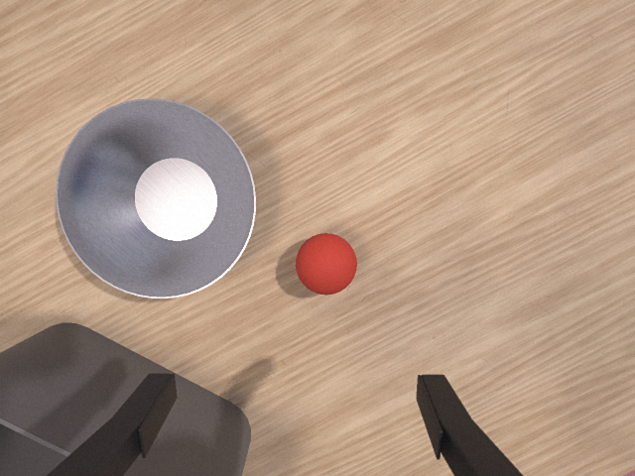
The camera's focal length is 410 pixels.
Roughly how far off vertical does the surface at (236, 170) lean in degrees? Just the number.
40
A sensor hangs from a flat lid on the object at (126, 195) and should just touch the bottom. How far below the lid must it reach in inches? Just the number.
1.4
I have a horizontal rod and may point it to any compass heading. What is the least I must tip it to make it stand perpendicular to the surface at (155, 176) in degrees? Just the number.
90
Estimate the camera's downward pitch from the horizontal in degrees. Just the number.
83
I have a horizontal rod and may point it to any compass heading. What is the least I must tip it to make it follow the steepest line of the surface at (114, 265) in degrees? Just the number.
53
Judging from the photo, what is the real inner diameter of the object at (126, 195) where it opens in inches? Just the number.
4.6
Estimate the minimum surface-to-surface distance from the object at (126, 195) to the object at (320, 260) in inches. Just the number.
1.3
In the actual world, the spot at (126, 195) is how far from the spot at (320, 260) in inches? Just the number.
5.5
